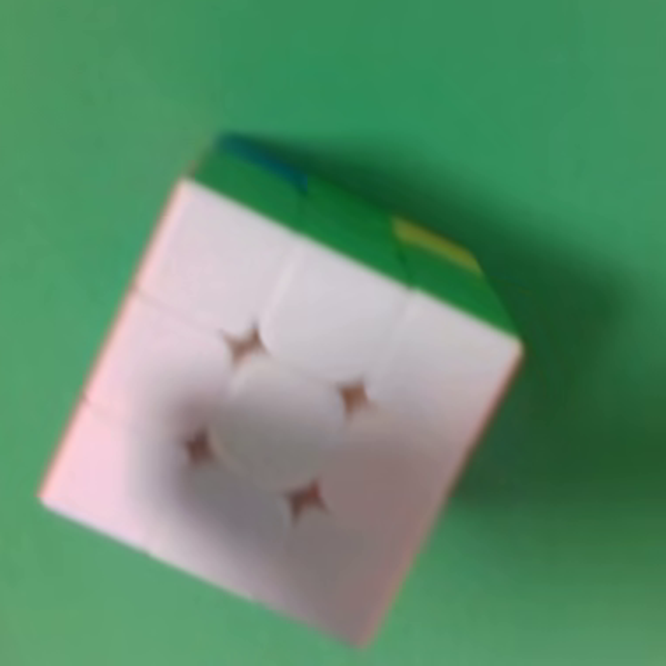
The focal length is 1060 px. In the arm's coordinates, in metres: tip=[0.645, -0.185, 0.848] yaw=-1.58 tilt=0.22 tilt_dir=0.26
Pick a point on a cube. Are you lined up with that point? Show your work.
Cube: pixel (283, 405)
Where the gripper would land: (349, 413)
Offset right in the picture ≈ -0.009 m
Offset up in the picture ≈ 0.001 m
Picture right, in the arm's axes = (cos(yaw), sin(yaw)) = (cos(-1.58), sin(-1.58)) = (-0.009, -1.000)
Picture up, in the arm's axes = (-sin(yaw), cos(yaw)) = (1.000, -0.009)
Move = offset right × picture right + offset up × picture up = -0.009 × (-0.009, -1.000) + 0.001 × (1.000, -0.009) = (0.001, 0.009) m
Goal = tip + move = (0.645, -0.185) + (0.001, 0.009) = (0.646, -0.176) m
Length of the move = √(0.001² + 0.009²) = 0.009 m
Lined up (within 0.02 m)? 0.009 < 0.02, so yes
